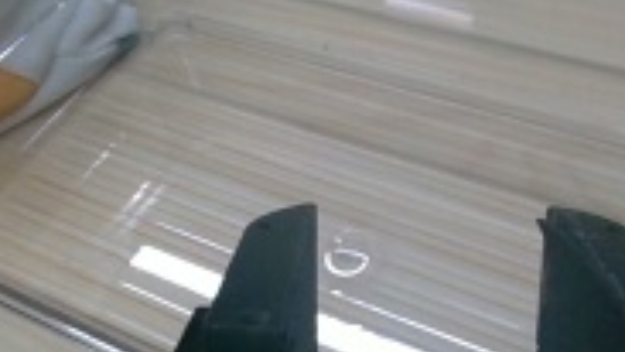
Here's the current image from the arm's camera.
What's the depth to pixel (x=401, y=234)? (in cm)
It's about 22.0 centimeters away.

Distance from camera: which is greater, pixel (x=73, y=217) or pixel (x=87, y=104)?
Pixel (x=87, y=104) is more distant.

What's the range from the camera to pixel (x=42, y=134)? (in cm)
27.5 centimeters, roughly.

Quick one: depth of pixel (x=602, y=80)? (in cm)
Roughly 25.1 centimeters.

